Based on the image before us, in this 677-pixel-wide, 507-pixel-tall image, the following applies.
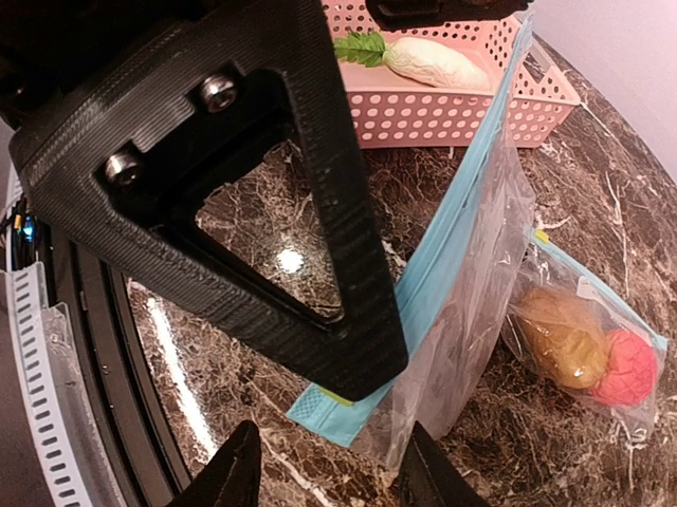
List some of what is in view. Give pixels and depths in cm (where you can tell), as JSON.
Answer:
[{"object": "pink basket", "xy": [455, 111], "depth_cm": 29.2}, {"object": "zip-top bag", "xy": [476, 317]}, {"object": "brown-orange bun", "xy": [561, 338], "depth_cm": 20.8}, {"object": "red-pink ball", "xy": [626, 370], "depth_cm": 19.6}, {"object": "green leafy sprig", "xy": [360, 47], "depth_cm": 36.8}]

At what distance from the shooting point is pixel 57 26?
0.041 meters

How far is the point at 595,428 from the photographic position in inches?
9.06

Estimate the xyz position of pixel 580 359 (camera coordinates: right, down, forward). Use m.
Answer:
(0.172, 0.072, 0.200)

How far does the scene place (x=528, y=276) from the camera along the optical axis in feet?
0.929

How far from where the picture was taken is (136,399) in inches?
9.00

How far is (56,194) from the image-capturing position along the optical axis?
50mm

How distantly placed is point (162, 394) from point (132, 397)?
2.5cm

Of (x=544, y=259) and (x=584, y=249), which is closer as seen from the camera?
(x=544, y=259)

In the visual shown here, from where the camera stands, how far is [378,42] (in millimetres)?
368

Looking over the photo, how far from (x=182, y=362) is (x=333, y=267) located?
0.222 m

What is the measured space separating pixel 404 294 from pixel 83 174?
0.224 ft

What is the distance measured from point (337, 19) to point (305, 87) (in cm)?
41.9

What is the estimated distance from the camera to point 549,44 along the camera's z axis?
0.511 m

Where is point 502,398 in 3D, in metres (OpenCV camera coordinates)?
(0.135, 0.112, 0.243)

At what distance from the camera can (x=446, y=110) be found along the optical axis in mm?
288

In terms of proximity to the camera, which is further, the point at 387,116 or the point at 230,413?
the point at 387,116

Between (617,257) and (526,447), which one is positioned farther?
(617,257)
